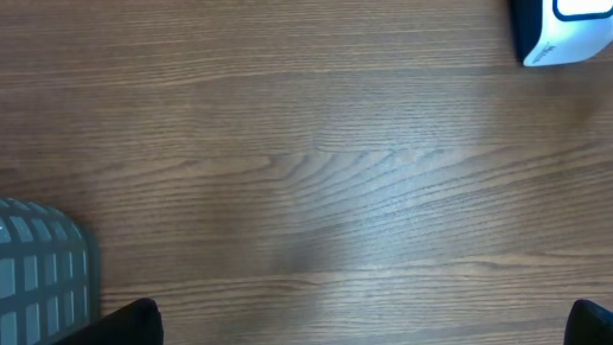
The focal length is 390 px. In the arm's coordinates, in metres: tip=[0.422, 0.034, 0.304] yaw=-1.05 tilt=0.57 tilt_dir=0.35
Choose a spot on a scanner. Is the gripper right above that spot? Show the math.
Scanner: at (569, 13)
Spot straight below the gripper: (323, 249)
Error right in the image: about 0.236 m
Error up in the image: about 0.235 m
Image right, in the arm's axes = (cos(yaw), sin(yaw)) = (cos(-1.05), sin(-1.05)) = (0.498, -0.867)
Image up, in the arm's axes = (-sin(yaw), cos(yaw)) = (0.867, 0.498)
Move = error right * image right + error up * image up = 0.236 * (0.498, -0.867) + 0.235 * (0.867, 0.498) = (0.321, -0.088) m
New position = tip + move = (0.422, 0.034) + (0.321, -0.088) = (0.743, -0.054) m
Length of the move = sqrt(0.321^2 + (-0.088)^2) = 0.333 m
Lined up (within 0.02 m)? 0.333 >= 0.02, so no
